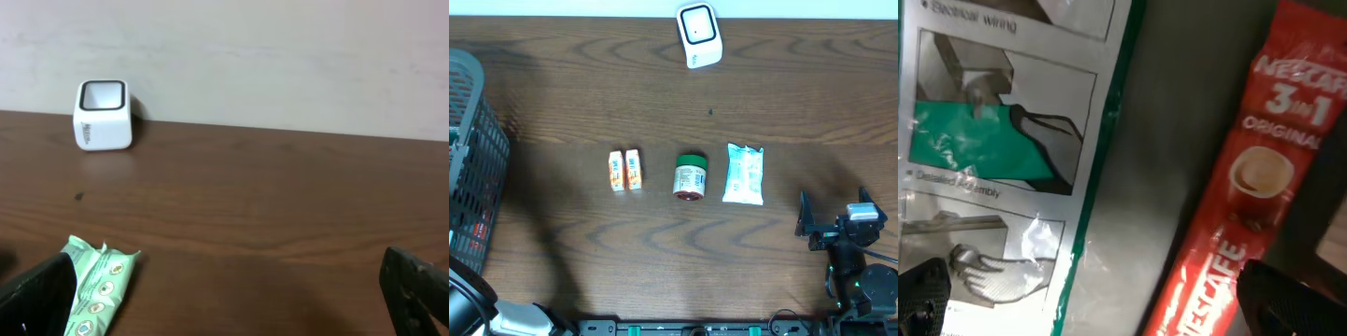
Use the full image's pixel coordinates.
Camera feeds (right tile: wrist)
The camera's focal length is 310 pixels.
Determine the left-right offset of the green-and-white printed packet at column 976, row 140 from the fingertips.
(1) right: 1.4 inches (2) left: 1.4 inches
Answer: 2
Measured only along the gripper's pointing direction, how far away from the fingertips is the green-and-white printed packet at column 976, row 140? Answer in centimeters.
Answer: 2.1 centimeters
